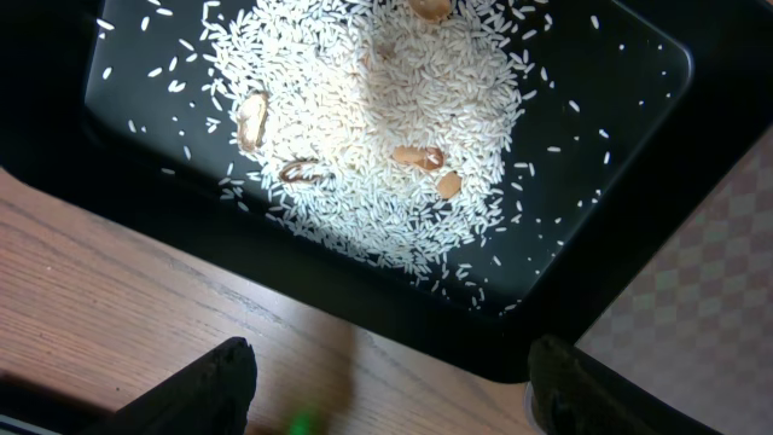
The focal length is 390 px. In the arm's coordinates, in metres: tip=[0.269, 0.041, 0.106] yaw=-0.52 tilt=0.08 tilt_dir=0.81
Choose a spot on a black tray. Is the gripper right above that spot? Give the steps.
Black tray: pixel (70, 150)
Going straight down, the gripper lands at: (383, 202)
Gap right in the picture ~ -0.146 m
Gap up in the picture ~ 0.027 m
Picture right, in the arm's axes = (cos(yaw), sin(yaw)) = (cos(-0.52), sin(-0.52)) = (0.868, -0.497)
Picture up, in the arm's axes = (-sin(yaw), cos(yaw)) = (0.497, 0.868)
Move = gap right * picture right + gap up * picture up = -0.146 * (0.868, -0.497) + 0.027 * (0.497, 0.868) = (-0.113, 0.096) m
Goal = tip + move = (0.269, 0.041) + (-0.113, 0.096) = (0.156, 0.137) m
Length of the move = sqrt((-0.113)**2 + 0.096**2) = 0.148 m
Lined up (within 0.02 m)? 0.148 >= 0.02, so no
